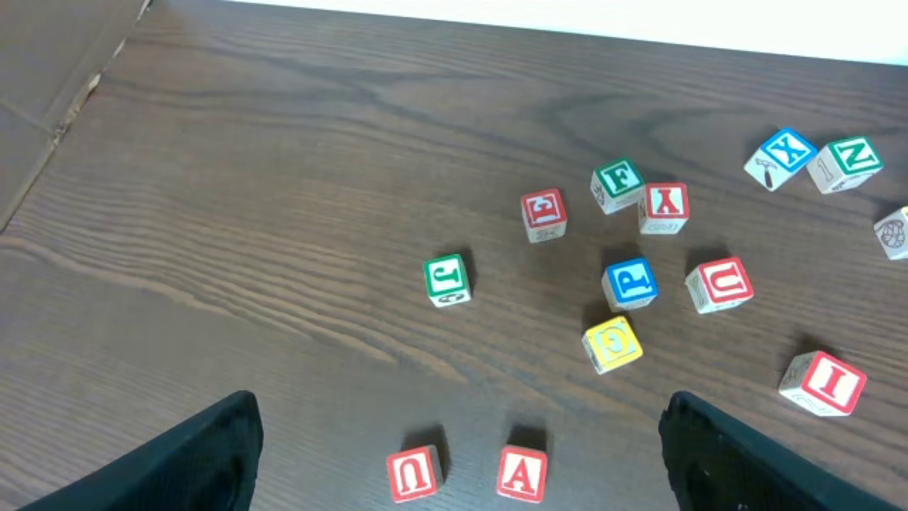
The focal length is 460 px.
A card covers exactly one half of the image, right or left. Which half must it be if the yellow-topped cube at pixel (x=610, y=339) is hidden? Answer in JSON. Answer: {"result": "right"}
If a gripper meant to grasp the leftmost of the block at pixel (x=820, y=383) or the yellow-topped cube at pixel (x=610, y=339) in the image slipped onto the other one, which did it end up grasping? Answer in JSON. Answer: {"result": "the block"}
Pulling the block at pixel (x=820, y=383) to centre it in the picture: is the leading edge its right or left side? Answer in JSON. Answer: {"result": "left"}
